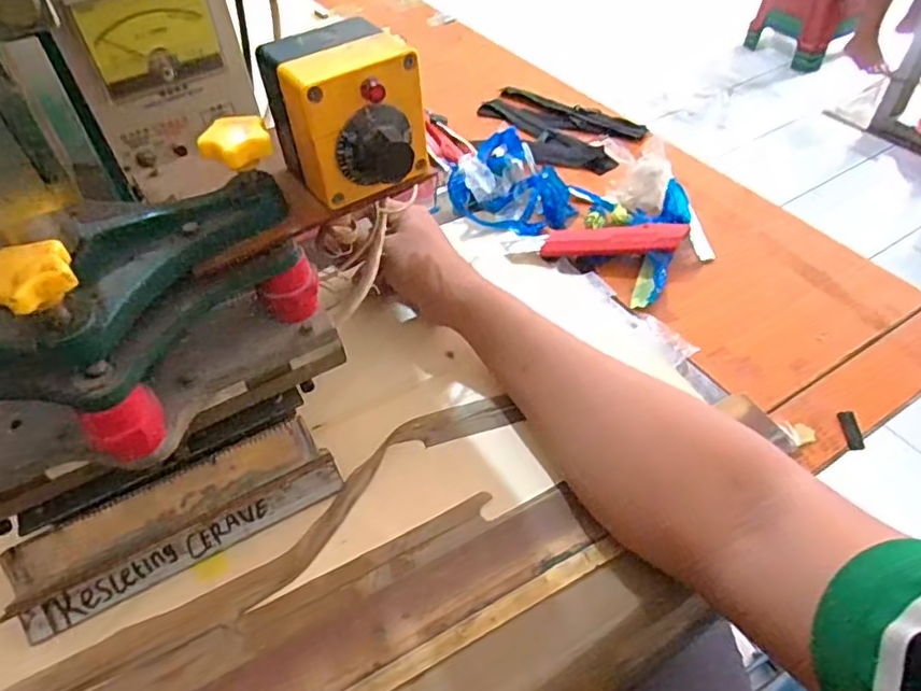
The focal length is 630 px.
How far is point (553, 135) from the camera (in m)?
0.744
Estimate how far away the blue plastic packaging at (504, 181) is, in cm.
64.4
